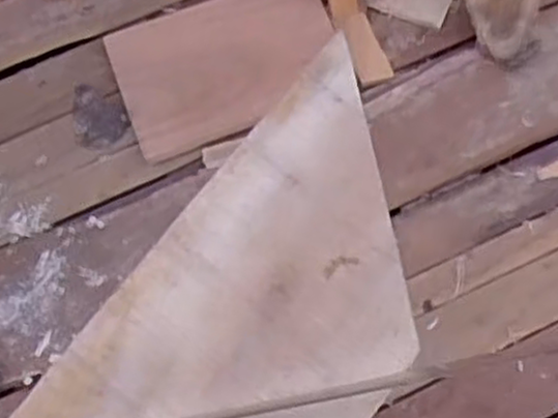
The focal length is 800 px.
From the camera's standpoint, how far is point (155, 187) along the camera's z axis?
1.18 m

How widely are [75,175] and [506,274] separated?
0.65 m

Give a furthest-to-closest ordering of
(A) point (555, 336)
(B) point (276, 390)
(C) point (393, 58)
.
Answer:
(C) point (393, 58) → (A) point (555, 336) → (B) point (276, 390)

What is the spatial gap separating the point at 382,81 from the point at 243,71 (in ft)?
0.69

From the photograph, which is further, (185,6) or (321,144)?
(185,6)

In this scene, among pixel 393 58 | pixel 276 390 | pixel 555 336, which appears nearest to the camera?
pixel 276 390

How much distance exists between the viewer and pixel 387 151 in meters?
1.19

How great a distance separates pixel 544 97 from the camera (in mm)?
1196

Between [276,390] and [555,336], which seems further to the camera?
[555,336]

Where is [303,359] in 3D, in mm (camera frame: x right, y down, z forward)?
(11, 66, 347)

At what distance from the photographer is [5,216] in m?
1.19

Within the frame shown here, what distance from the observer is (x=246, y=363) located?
0.35m

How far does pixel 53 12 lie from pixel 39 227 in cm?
35.2

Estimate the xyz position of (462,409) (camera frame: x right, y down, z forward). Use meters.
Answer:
(0.252, 0.276, 1.090)

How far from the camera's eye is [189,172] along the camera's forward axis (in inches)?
46.46

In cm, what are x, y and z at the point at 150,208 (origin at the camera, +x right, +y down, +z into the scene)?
(-18.8, -0.1, 117.8)

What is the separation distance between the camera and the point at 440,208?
1.17m

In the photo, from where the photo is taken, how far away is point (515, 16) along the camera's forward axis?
3.766 ft

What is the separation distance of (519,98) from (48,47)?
2.433 ft

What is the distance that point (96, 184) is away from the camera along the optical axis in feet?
3.89

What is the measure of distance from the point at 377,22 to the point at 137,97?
0.38m

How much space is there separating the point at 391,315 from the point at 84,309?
87.3 cm

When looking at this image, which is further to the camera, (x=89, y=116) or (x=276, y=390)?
(x=89, y=116)
